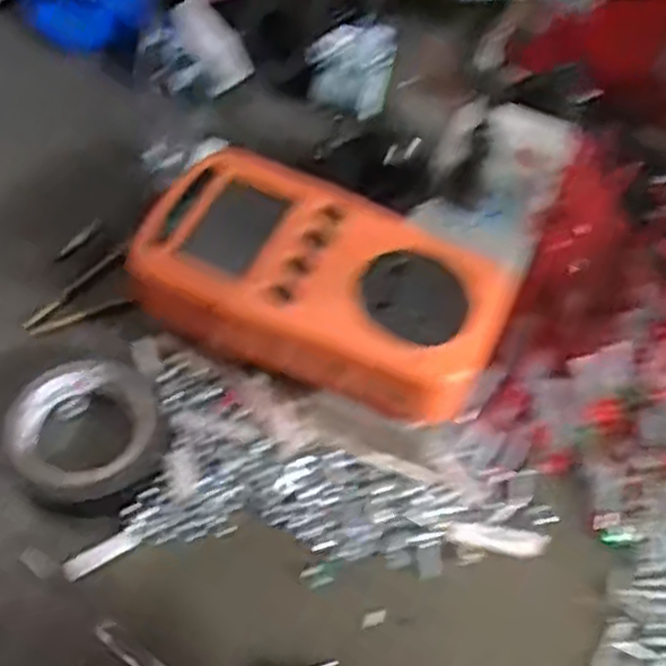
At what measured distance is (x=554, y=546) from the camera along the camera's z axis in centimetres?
31.0

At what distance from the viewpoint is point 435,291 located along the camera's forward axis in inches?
11.36

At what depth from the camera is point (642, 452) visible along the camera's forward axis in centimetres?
32.0

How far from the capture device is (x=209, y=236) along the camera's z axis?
298mm

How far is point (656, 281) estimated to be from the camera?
0.343 m

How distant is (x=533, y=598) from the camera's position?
300 mm

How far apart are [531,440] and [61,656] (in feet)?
0.628

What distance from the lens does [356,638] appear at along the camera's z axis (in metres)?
0.286

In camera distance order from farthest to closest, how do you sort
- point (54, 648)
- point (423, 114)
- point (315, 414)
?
point (423, 114)
point (315, 414)
point (54, 648)

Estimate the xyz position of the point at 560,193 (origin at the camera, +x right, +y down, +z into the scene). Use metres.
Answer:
(0.103, -0.063, 0.376)

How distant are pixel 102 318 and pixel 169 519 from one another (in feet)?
0.321

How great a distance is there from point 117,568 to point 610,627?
179mm

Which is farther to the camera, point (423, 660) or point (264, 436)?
point (264, 436)

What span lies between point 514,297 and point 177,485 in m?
0.154

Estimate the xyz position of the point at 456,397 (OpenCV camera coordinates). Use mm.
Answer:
(43, 23, 287)

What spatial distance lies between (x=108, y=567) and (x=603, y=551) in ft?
0.606

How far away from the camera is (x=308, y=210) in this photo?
303mm

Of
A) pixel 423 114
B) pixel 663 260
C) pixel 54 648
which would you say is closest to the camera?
pixel 54 648

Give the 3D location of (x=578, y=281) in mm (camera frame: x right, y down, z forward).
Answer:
(101, -21, 343)

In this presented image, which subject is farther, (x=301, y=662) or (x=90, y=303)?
(x=90, y=303)

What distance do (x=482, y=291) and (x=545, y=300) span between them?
58 millimetres

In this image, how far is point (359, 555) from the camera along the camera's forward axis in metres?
0.302

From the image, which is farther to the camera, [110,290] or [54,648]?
[110,290]
